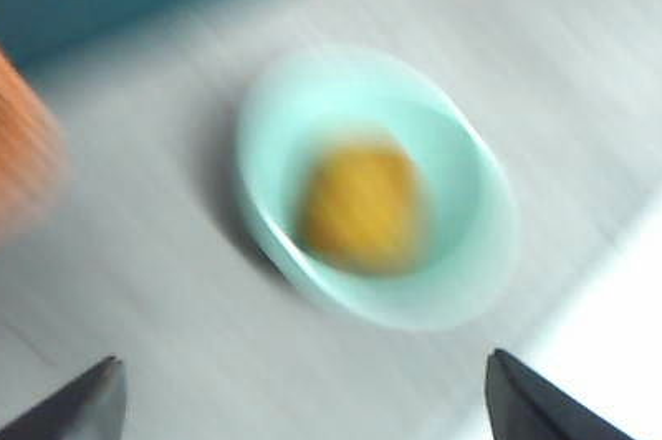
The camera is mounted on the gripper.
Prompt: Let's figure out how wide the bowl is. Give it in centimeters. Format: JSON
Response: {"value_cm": 11.3}

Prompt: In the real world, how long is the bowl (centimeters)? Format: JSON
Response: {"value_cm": 16.5}

